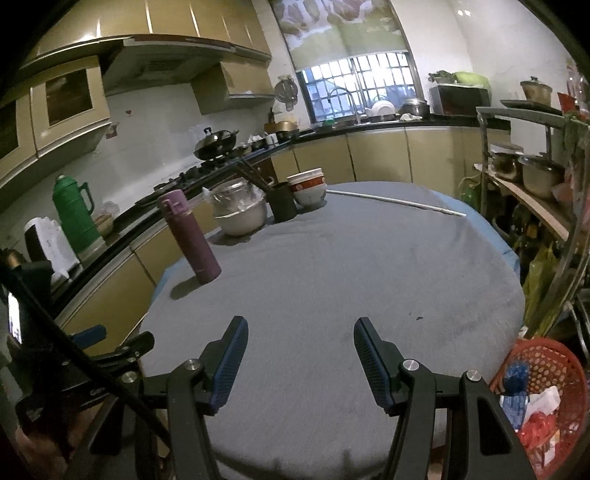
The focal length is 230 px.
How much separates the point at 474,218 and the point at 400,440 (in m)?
0.533

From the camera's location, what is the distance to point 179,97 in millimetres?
1168

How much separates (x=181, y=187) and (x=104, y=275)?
46.9cm

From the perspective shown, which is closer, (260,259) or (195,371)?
(195,371)

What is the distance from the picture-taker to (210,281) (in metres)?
0.498

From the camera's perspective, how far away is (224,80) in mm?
1173

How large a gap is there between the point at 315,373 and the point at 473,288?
26.4 cm

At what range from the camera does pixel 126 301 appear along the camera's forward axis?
551 millimetres

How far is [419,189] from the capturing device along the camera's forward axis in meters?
0.610

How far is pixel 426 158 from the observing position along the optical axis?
4.128ft

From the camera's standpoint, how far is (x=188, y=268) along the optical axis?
0.590 metres

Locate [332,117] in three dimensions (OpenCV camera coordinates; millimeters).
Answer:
(344, -1433, 1941)

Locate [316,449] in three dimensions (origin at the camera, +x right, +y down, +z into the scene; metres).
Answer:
(0.018, 0.192, 0.171)

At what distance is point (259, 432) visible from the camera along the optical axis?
19.9 cm

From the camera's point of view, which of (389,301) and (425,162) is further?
(425,162)

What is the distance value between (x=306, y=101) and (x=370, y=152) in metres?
1.012

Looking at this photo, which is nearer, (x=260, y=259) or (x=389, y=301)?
(x=389, y=301)

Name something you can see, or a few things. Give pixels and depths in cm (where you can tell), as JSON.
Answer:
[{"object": "thin white rod", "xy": [398, 201], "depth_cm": 56.5}, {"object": "small lit screen", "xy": [14, 317]}, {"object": "crinkled blue wrapper", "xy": [514, 384]}, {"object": "basket", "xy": [553, 373]}]
